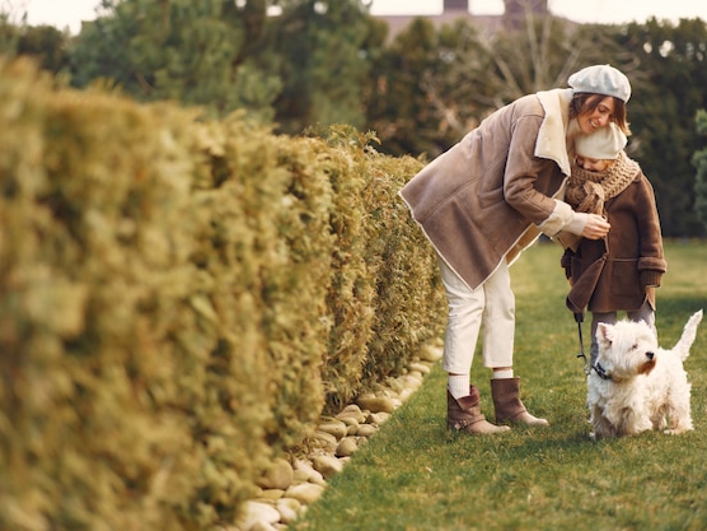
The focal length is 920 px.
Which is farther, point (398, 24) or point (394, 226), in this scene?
point (398, 24)

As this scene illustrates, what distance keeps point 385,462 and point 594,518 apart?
1.20m

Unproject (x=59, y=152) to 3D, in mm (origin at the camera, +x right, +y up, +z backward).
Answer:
(-691, 266, -2182)

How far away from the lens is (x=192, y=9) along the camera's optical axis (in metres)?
18.9

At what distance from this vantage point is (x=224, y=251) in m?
3.01

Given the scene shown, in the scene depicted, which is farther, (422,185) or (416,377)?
(416,377)

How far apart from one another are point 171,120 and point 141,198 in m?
0.33

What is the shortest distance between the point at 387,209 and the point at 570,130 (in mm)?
1424

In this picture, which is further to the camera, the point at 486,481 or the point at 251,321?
the point at 486,481

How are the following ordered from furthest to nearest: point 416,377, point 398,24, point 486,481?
1. point 398,24
2. point 416,377
3. point 486,481

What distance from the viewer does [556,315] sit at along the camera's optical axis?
10.0 meters

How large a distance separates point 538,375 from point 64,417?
500cm

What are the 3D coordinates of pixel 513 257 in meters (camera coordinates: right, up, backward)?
(0.90, 0.04, -5.17)

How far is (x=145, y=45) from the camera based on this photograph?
18603mm

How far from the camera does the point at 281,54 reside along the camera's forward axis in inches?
852

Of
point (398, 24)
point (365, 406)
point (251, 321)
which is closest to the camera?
point (251, 321)

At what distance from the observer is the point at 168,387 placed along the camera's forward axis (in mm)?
2583

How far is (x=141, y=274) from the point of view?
236cm

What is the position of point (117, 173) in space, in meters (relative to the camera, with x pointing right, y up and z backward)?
(-0.58, 0.23, -2.28)

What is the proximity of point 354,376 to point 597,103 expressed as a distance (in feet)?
6.60

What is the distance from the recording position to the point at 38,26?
2293 centimetres

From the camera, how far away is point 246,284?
320 centimetres

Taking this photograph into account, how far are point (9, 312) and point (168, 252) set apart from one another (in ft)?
2.05
